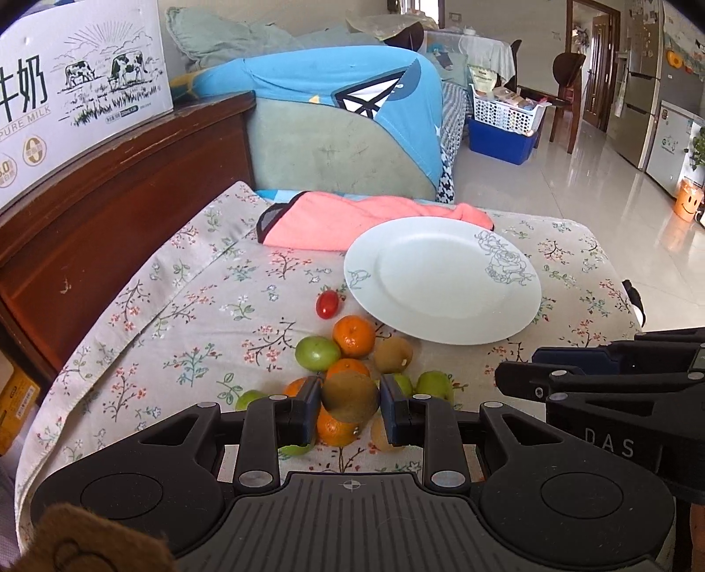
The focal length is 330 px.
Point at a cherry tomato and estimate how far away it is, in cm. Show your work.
Position in the image: (328, 305)
Endpoints: (321, 318), (335, 290)
Size in the image = sqrt((335 - 321)^2 + (318 - 290)^2) = 31 px
Physical size ≈ 2.9 cm
Distance = focal length * physical size / size in the image = 330 * 2.9 / 31 = 30.9 cm
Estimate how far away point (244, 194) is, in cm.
46.4
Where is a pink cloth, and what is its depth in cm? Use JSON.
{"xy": [353, 220], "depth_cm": 38.2}
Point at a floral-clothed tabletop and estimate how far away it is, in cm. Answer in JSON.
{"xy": [185, 335], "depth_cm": 28.5}
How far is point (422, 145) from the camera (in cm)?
43.1
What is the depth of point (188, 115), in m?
0.319
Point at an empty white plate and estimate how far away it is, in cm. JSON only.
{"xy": [441, 282], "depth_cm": 32.1}
